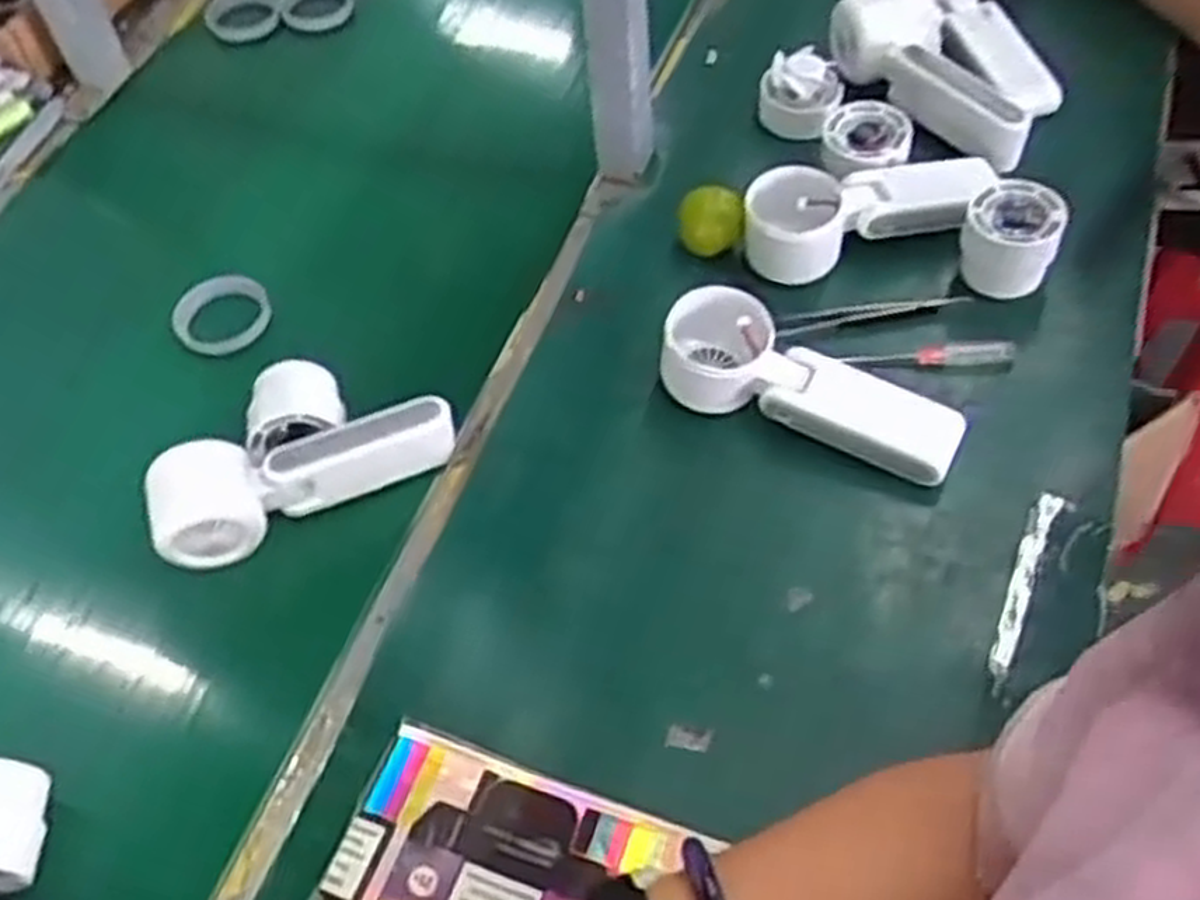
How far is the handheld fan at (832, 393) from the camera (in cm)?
61.2
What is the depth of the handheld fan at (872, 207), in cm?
69.3
